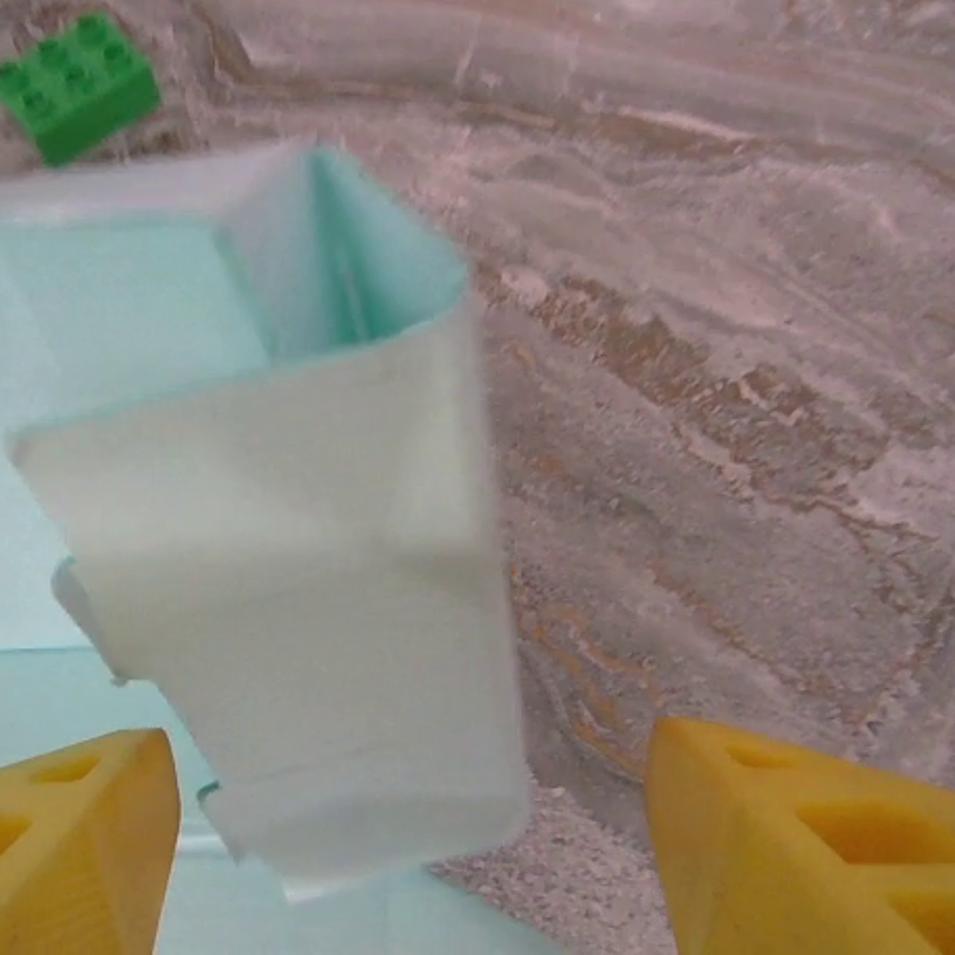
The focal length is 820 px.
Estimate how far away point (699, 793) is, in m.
0.08
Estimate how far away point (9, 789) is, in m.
0.08
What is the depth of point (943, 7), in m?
0.32
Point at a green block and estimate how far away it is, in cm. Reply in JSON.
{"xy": [78, 84], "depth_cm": 27.6}
